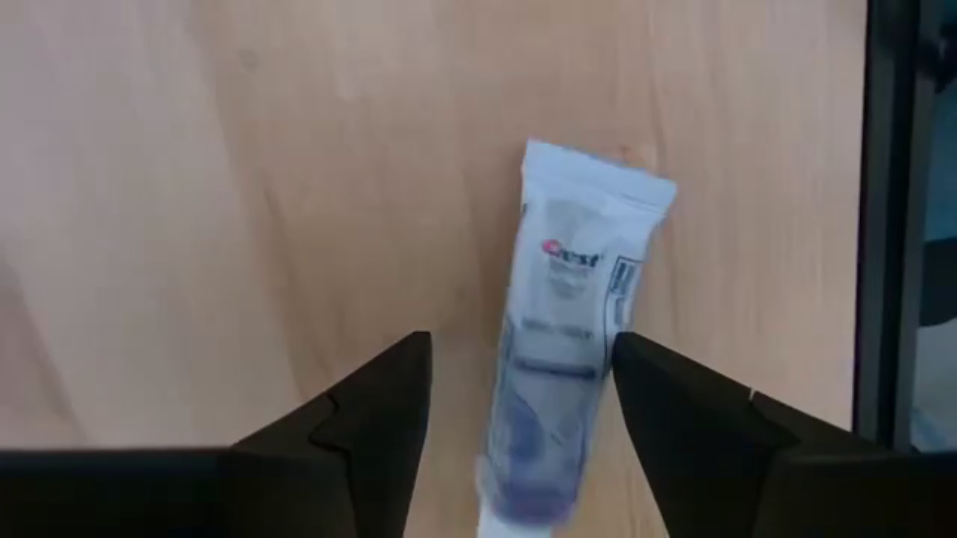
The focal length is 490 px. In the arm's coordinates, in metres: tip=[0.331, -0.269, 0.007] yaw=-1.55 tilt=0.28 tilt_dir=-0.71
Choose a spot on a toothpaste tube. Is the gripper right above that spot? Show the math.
Toothpaste tube: pixel (595, 202)
Where the gripper would land: (527, 358)
Error right in the picture ≈ 0.016 m
Error up in the picture ≈ 0.035 m
Picture right, in the arm's axes = (cos(yaw), sin(yaw)) = (cos(-1.55), sin(-1.55)) = (0.021, -1.000)
Picture up, in the arm's axes = (-sin(yaw), cos(yaw)) = (1.000, 0.021)
Move = error right × picture right + error up × picture up = 0.016 × (0.021, -1.000) + 0.035 × (1.000, 0.021) = (0.035, -0.015) m
Goal = tip + move = (0.331, -0.269) + (0.035, -0.015) = (0.366, -0.284) m
Length of the move = √(0.035² + (-0.015)²) = 0.038 m
Lined up (within 0.02 m)? 0.038 ≥ 0.02, so no
